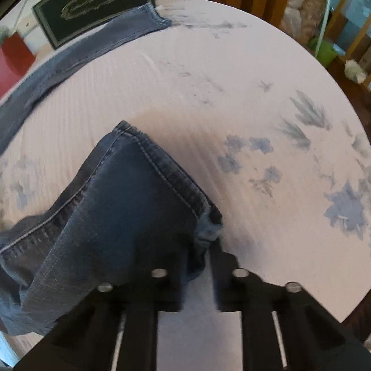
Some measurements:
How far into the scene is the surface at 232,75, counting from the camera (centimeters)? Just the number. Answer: 17.3
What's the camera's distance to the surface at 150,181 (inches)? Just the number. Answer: 5.4
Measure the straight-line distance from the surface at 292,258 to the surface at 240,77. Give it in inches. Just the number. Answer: 7.8
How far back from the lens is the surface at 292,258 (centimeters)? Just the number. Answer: 11.9
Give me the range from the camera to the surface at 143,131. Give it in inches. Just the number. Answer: 6.1
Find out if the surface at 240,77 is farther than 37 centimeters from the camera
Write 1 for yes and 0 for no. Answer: 0
